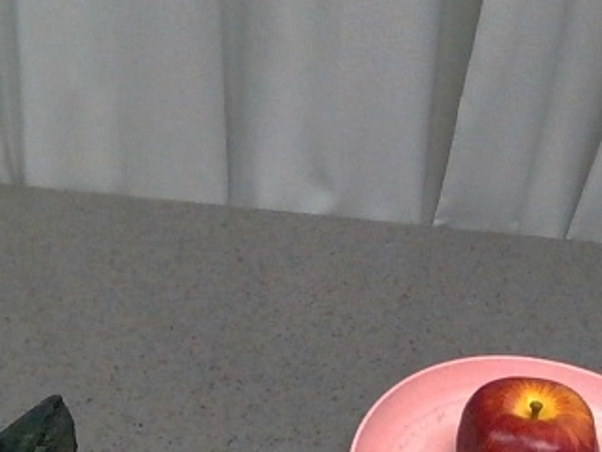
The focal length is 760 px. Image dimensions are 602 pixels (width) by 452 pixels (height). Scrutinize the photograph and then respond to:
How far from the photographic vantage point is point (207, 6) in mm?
673

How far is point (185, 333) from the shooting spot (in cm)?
57.6

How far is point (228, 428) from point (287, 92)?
1.126ft

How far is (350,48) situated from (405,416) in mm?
347

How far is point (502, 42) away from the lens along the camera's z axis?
2.130ft

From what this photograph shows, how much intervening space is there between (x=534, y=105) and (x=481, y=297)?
18.1cm

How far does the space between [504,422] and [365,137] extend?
378 millimetres

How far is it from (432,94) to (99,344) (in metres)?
0.366

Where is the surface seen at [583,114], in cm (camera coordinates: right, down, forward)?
(25.5, -10.0, 68.6)

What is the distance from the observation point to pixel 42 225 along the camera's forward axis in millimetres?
719

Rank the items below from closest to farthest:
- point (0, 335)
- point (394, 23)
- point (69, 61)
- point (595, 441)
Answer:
point (595, 441) → point (0, 335) → point (394, 23) → point (69, 61)

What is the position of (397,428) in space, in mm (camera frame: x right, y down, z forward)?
(60, 126, 465)

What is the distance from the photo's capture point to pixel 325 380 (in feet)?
1.746

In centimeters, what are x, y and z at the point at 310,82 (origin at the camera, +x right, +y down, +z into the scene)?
(0.9, -13.0, 70.3)

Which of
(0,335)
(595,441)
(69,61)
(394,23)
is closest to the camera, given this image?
(595,441)

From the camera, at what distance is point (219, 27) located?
2.240 ft

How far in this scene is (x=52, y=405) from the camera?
94mm

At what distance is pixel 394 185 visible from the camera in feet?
2.425

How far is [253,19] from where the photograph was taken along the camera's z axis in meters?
0.685

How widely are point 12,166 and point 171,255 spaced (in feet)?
0.777

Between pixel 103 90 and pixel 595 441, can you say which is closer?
pixel 595 441

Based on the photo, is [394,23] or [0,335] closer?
[0,335]

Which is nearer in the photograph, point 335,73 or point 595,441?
point 595,441
